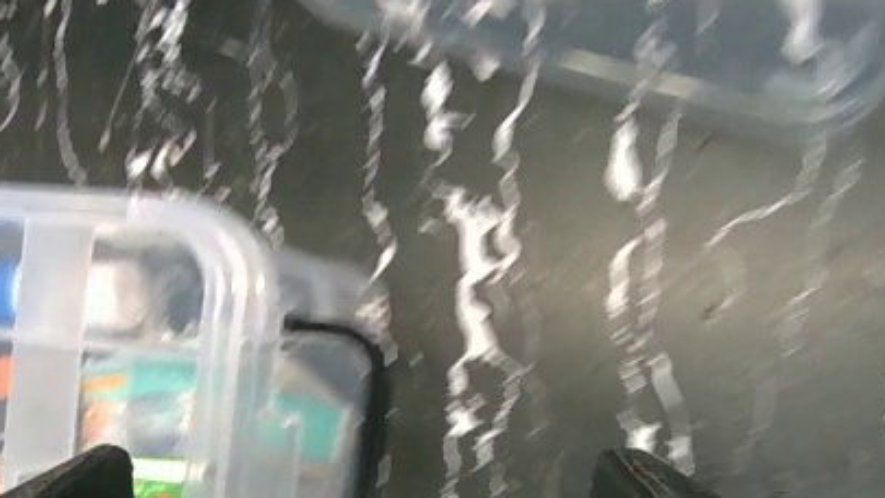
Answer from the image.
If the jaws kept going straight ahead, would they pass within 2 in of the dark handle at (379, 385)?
No
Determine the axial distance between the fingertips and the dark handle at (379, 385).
121 mm
